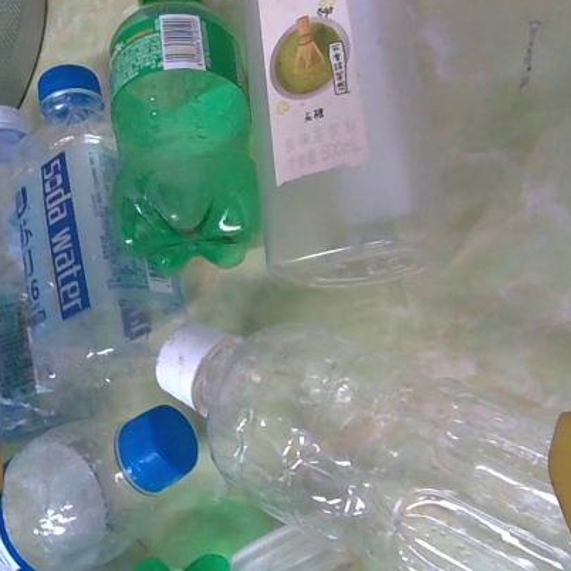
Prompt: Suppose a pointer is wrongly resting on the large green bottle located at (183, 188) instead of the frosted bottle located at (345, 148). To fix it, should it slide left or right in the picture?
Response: right

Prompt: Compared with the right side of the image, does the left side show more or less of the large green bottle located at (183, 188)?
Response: more

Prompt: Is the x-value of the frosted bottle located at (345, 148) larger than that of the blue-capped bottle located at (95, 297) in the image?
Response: yes

